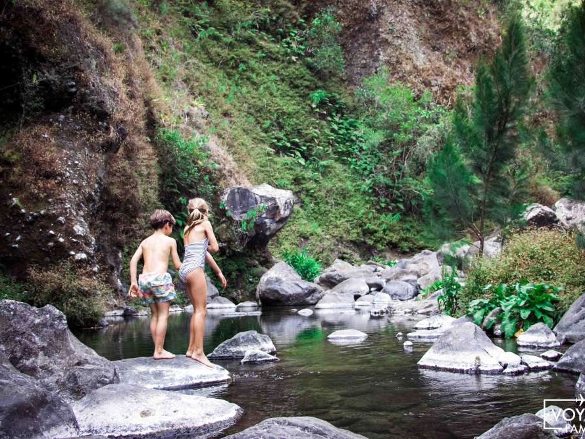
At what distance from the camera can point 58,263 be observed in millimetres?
12006

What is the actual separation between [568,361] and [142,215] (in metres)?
13.5

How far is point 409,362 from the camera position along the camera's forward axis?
6.39 m

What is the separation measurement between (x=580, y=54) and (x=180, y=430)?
27.9 feet

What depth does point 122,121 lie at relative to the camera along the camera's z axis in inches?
630

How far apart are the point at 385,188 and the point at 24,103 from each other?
18679 mm

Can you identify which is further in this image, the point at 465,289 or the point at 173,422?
the point at 465,289

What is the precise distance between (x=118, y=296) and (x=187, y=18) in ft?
63.5

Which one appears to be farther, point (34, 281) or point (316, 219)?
point (316, 219)

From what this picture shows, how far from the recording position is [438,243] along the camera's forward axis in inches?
487

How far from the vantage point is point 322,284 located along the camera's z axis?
61.9 feet

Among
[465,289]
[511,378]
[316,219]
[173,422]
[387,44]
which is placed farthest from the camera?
[387,44]

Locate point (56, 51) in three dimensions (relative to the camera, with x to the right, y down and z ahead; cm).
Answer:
(-638, -455, 1409)

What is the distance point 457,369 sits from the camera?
5.83 m

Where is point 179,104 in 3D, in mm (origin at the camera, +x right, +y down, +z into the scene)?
(-4562, -4648, 21034)

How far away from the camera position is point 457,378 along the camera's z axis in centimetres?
545

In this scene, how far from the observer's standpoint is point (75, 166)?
13.4 m

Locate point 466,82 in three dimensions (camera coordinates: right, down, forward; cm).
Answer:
(1128, -885, 3303)

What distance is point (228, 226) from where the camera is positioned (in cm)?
1877

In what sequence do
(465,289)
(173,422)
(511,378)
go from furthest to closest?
1. (465,289)
2. (511,378)
3. (173,422)

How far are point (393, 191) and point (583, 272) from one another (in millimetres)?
19513

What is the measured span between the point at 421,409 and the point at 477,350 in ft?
6.52

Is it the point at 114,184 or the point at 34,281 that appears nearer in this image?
the point at 34,281
